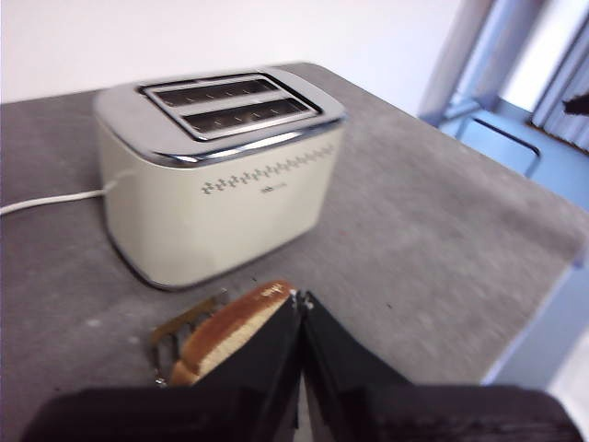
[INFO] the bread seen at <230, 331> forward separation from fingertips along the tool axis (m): 0.12
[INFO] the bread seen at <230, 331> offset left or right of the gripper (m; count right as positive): -0.05
